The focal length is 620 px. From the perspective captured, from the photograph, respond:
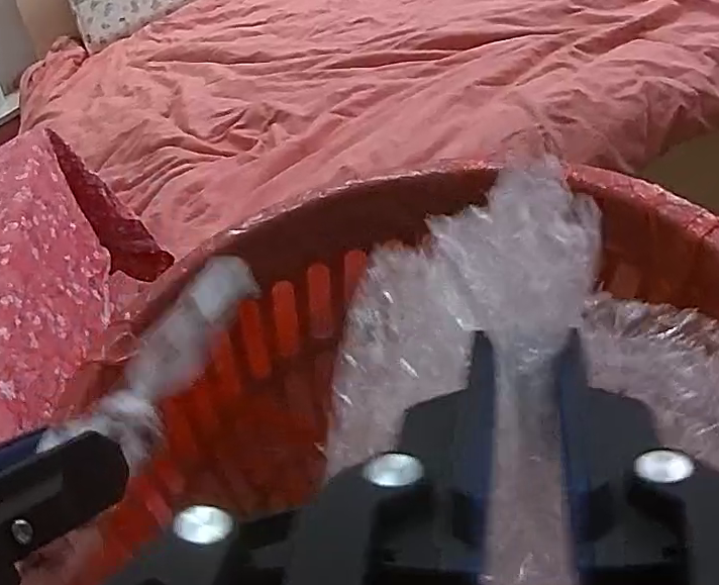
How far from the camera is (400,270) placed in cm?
15.4

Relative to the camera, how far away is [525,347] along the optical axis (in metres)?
0.12

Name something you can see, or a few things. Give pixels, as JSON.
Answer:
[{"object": "clear bubble wrap", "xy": [519, 248]}]

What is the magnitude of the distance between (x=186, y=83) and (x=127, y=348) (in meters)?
1.20

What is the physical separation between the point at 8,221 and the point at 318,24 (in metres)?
1.18

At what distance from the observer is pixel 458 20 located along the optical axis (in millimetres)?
1117

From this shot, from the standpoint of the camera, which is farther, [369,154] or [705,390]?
[369,154]

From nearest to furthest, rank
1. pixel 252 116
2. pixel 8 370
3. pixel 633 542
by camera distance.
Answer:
1. pixel 633 542
2. pixel 8 370
3. pixel 252 116

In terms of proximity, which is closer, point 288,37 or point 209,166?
point 209,166

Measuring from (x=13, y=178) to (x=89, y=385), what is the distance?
27.1 cm

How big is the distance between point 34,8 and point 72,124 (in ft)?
3.25

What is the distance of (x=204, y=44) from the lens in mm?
1494

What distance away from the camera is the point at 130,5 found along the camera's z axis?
188.0cm

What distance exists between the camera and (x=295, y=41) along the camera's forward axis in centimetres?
131.5

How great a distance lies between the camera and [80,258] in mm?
457

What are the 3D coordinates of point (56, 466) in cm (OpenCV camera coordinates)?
(-6.9, 3.9, 12.2)

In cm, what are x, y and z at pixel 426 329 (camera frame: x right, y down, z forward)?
(1.5, 0.8, 13.9)

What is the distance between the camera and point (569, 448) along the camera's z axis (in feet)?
0.28
